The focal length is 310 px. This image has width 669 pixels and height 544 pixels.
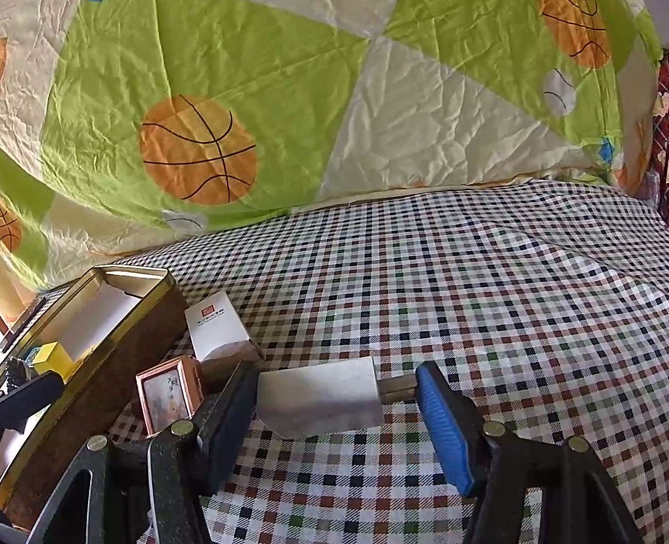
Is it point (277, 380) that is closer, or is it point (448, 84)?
point (277, 380)

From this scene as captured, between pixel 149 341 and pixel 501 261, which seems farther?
pixel 501 261

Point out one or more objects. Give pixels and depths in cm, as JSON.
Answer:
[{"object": "white charger plug", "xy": [320, 398], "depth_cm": 10.2}, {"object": "tin", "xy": [96, 368], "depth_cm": 16.7}, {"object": "checked cloth", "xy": [534, 302], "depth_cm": 19.5}]

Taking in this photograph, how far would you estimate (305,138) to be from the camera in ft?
1.093

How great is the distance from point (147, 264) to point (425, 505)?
0.450 m

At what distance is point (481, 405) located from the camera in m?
0.144

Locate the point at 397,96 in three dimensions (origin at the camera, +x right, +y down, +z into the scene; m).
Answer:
(0.070, -0.200, 0.306)

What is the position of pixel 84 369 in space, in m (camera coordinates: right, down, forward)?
(-0.178, 0.067, 0.158)

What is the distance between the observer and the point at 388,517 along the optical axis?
106 millimetres

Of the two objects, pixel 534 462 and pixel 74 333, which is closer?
pixel 534 462

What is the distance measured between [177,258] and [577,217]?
0.505m

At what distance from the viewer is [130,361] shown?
19.6cm

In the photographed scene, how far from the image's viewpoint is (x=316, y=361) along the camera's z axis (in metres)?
0.199

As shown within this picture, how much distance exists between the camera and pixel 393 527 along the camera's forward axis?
0.101m

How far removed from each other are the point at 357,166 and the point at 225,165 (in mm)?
160

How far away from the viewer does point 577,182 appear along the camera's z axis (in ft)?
1.053

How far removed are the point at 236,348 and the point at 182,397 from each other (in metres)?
0.052

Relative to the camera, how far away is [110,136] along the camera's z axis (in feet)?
0.999
